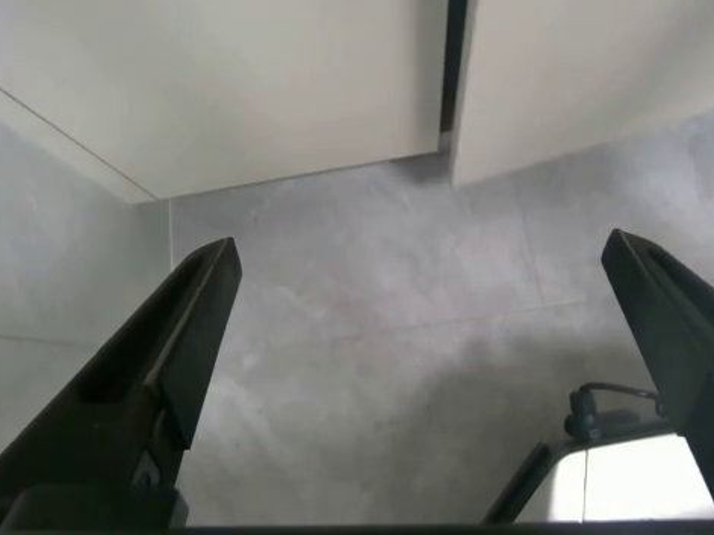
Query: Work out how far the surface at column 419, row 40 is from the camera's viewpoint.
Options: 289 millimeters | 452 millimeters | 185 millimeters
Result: 452 millimeters
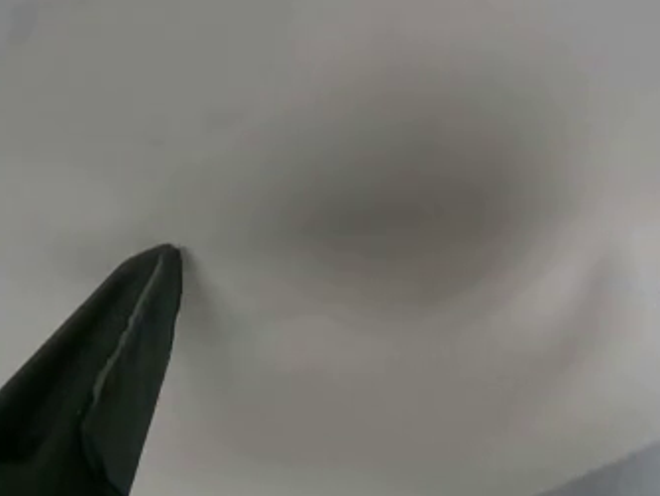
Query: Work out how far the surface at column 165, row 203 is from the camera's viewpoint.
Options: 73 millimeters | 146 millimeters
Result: 146 millimeters
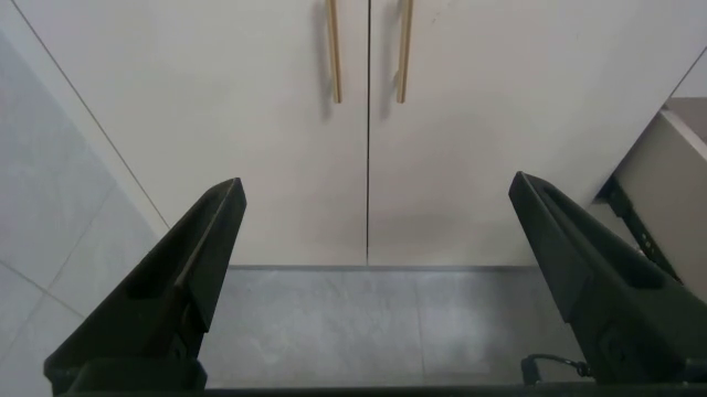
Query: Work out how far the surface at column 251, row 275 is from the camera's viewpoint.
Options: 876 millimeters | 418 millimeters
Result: 876 millimeters
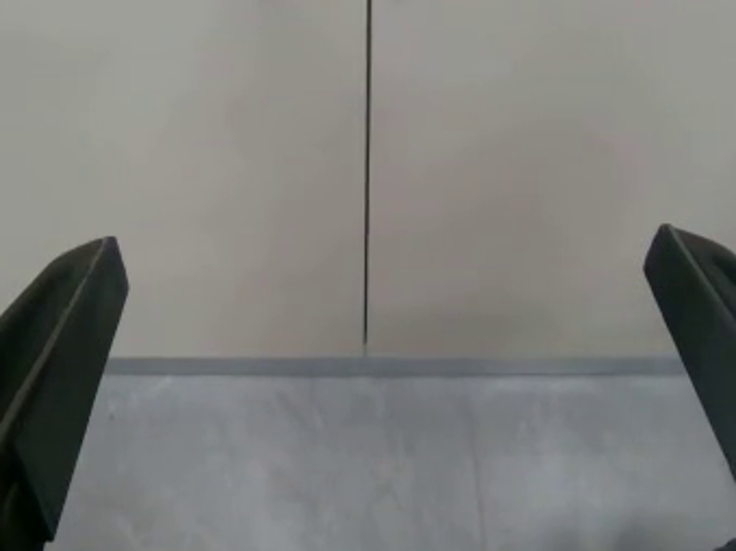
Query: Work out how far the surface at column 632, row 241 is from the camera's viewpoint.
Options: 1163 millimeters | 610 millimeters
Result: 610 millimeters
